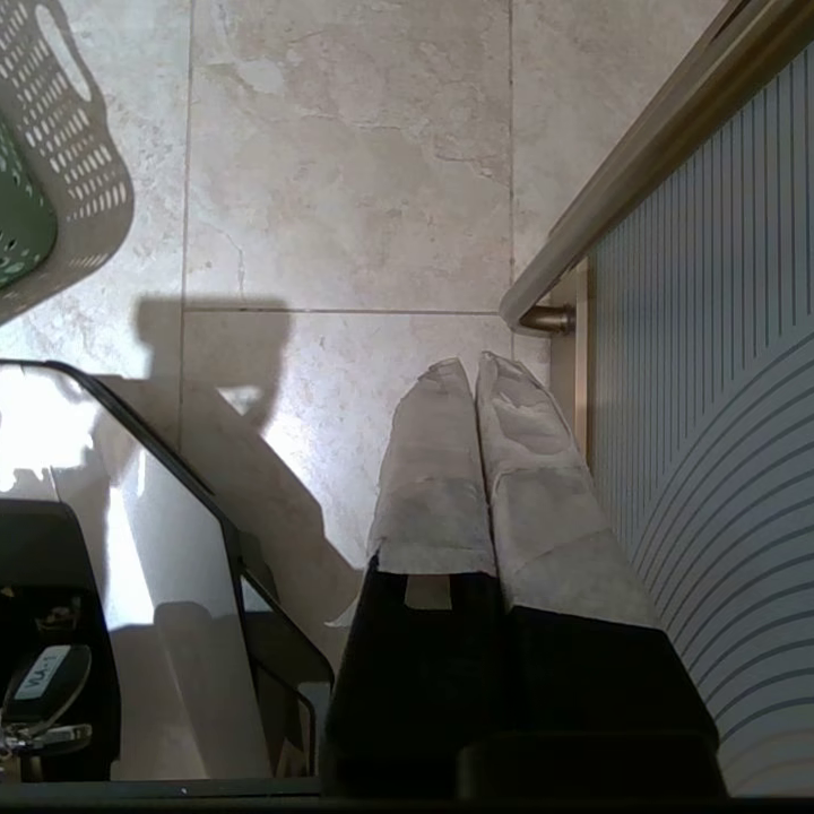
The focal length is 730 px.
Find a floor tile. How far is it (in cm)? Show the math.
Position in the image: (351, 88)
Opposite edges: (191, 156), (508, 156)
Size in pixels = 508 - 191 = 317 px
True size ≈ 32.1 cm
Distance = focal length · true size / size in pixels = 730 · 32.1 / 317 = 73.9 cm
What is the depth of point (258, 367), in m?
0.72
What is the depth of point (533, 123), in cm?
74.4
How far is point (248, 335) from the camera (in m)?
0.72
